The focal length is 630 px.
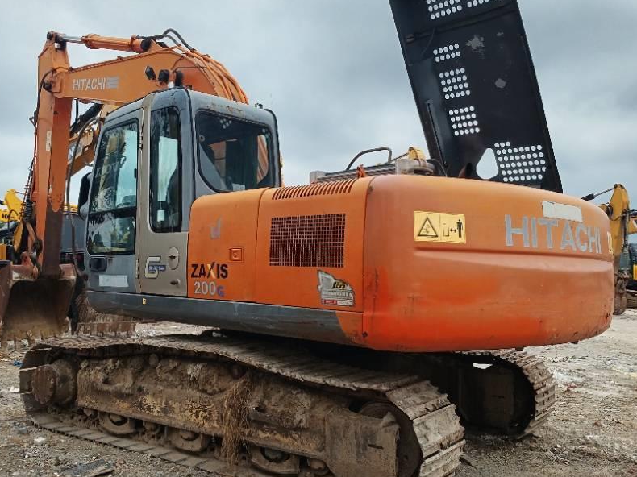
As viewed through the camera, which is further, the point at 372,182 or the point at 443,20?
the point at 443,20

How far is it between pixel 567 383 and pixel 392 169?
187 inches

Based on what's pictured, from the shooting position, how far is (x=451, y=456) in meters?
3.58

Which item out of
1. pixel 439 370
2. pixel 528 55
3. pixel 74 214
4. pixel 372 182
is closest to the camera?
pixel 372 182

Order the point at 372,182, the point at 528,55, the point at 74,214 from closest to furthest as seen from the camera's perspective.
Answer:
the point at 372,182 < the point at 528,55 < the point at 74,214

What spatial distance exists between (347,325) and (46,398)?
10.7 ft

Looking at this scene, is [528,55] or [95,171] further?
[95,171]

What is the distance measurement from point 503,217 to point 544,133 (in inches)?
35.3

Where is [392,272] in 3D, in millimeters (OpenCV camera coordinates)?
(381, 178, 3287)

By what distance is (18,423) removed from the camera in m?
5.40

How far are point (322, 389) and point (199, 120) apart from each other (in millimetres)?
2097

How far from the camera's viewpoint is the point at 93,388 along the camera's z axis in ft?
16.8

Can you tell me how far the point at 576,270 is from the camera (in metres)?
3.83

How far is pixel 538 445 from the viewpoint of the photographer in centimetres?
490

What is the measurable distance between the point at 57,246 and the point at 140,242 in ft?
16.5

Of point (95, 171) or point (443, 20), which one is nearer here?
point (443, 20)

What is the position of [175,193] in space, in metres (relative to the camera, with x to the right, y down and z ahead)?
(-1.02, -0.32, 4.50)

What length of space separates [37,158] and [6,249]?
7.42 meters

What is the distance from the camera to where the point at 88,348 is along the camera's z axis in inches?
204

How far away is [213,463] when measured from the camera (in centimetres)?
426

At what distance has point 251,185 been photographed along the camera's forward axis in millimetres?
4887

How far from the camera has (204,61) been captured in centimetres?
590

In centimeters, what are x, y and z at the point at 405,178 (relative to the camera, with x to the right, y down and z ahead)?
(46, -32, 341)
